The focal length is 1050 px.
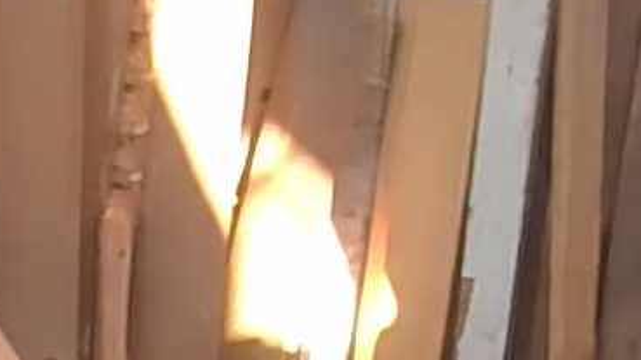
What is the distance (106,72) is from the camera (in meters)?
1.205

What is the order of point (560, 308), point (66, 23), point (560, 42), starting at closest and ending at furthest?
point (66, 23), point (560, 42), point (560, 308)

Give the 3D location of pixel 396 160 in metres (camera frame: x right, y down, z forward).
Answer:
(0.100, -0.025, 1.364)

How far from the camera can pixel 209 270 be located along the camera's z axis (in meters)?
1.324

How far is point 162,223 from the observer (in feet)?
4.215

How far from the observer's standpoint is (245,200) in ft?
4.450

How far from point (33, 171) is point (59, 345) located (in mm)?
209

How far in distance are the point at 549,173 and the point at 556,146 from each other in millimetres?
39

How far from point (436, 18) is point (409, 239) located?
284 mm

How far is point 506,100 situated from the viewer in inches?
52.40

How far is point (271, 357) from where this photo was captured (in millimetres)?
1415

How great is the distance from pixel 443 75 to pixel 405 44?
0.204 ft

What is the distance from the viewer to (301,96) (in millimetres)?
1350

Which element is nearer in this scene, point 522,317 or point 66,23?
point 66,23

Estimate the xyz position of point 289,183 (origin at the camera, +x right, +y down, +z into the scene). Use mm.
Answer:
(-39, 5, 1349)

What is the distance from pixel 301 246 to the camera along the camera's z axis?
1.376 metres

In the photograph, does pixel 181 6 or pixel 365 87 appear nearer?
pixel 181 6

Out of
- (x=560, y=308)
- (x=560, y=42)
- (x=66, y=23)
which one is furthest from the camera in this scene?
(x=560, y=308)

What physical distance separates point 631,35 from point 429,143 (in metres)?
0.303

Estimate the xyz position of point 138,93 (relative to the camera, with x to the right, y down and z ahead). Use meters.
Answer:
(-0.206, -0.098, 1.228)

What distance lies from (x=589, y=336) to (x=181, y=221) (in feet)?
1.953

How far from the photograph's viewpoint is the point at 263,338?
1.411 m

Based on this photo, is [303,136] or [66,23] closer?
[66,23]
